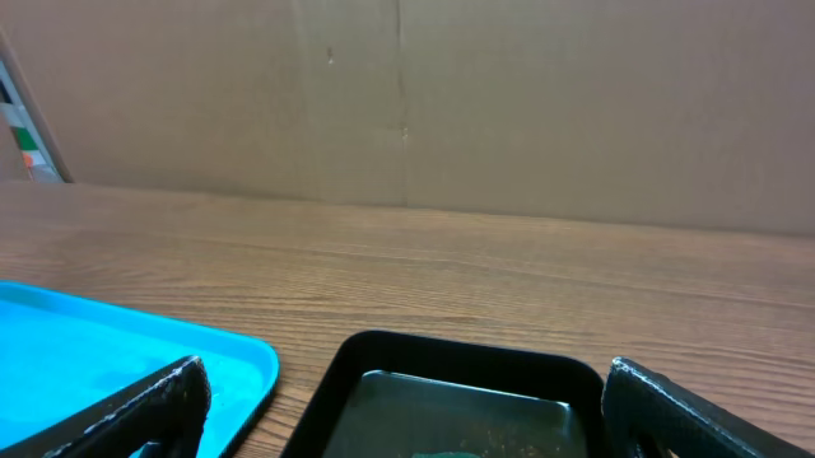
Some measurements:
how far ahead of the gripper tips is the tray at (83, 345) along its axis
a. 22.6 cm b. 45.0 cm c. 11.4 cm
a. 22.6 cm
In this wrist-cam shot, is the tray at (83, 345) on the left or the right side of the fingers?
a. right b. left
b. left
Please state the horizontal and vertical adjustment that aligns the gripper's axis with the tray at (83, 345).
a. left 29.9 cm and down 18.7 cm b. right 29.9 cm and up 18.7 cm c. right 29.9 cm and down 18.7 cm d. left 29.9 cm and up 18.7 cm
a. left 29.9 cm and down 18.7 cm
